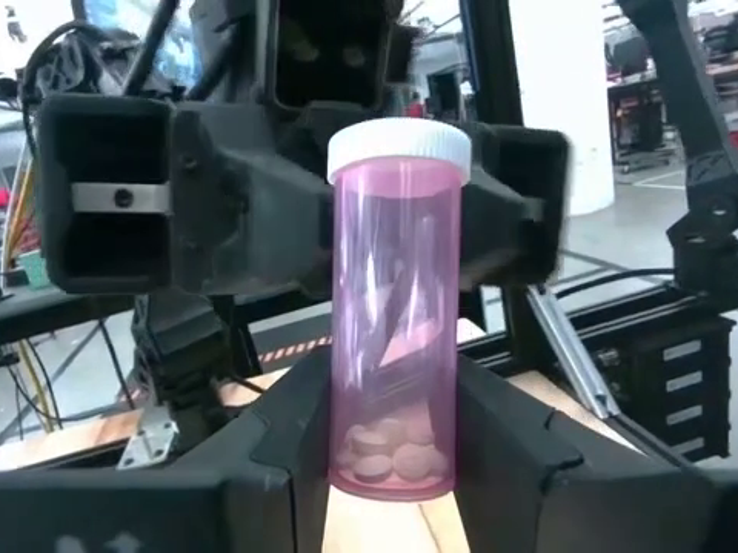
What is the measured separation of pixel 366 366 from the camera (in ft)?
0.282

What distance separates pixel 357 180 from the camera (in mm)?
88

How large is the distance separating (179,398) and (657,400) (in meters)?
0.520

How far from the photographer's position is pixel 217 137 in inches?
5.66

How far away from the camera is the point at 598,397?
0.455 metres

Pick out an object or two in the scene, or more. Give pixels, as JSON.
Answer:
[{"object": "pink see-through medicine bottle", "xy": [394, 307]}]

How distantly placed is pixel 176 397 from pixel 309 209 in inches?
17.30

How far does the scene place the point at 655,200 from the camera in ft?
13.229

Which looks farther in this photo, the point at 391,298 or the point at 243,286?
the point at 243,286

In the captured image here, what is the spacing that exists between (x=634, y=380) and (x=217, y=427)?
453mm

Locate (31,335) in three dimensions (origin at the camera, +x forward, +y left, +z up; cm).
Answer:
(75.5, 53.7, -9.4)

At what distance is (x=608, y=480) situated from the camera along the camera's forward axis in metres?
0.049

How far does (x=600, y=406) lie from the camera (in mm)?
452

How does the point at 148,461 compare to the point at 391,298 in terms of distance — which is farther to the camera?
the point at 148,461

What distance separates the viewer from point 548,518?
59 millimetres

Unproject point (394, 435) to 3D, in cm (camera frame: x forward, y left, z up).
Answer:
(8.4, -0.4, -2.7)

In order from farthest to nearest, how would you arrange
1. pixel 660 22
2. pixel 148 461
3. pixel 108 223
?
pixel 660 22, pixel 148 461, pixel 108 223

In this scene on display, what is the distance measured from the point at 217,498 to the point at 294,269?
72 mm
